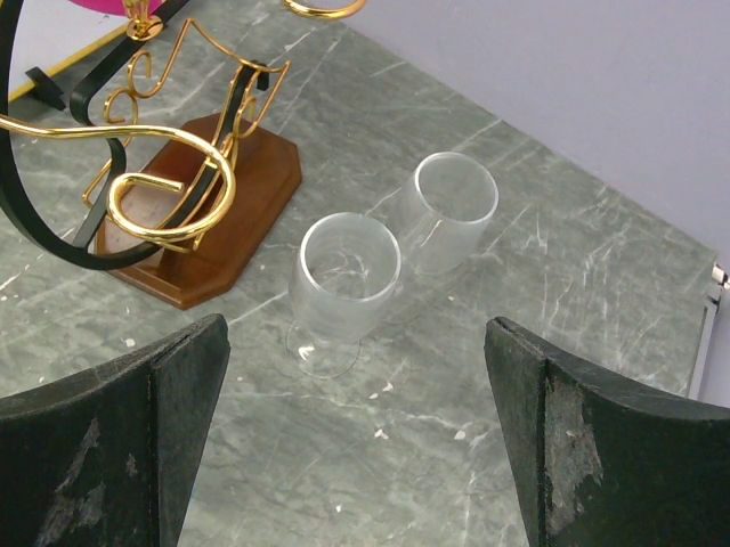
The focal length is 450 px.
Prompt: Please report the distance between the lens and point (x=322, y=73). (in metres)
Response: 0.560 m

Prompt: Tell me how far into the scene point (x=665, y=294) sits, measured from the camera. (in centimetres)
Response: 52.2 cm

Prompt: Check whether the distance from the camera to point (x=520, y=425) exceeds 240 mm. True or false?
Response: false

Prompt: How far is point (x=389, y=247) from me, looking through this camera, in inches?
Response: 10.6 in

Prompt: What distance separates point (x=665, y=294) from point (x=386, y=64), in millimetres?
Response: 449 mm

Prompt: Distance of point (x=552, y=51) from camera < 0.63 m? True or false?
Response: true

